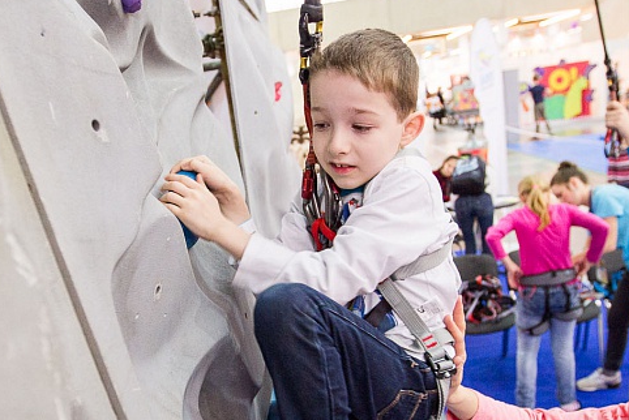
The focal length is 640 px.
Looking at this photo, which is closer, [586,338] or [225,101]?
[225,101]

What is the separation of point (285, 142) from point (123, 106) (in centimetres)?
176

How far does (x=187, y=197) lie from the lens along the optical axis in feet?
3.06

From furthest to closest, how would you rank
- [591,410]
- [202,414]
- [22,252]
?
[591,410] → [202,414] → [22,252]

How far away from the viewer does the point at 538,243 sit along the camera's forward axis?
3444 millimetres

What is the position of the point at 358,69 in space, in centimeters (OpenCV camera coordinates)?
(7, -24, 115)

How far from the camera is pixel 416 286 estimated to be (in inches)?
46.5

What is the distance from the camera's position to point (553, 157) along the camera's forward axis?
11847mm

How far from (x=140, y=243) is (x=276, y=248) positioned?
1.02 ft

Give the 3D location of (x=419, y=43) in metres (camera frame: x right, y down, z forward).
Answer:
(2.85, -4.54, 18.71)

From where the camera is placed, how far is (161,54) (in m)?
1.12

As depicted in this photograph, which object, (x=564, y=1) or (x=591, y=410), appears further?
(x=564, y=1)

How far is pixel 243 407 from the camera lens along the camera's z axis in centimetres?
111

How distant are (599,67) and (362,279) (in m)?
16.4

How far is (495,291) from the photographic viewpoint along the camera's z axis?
4139 millimetres

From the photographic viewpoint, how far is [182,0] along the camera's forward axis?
124 cm

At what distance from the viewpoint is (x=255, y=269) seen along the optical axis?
1027 mm

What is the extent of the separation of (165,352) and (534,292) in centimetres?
297

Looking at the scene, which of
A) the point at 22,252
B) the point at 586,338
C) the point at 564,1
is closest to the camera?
the point at 22,252

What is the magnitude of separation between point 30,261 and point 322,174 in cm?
83

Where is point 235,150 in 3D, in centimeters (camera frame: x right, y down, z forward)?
(-20, -14, 156)

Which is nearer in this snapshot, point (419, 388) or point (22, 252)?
point (22, 252)

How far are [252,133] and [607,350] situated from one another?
2980mm
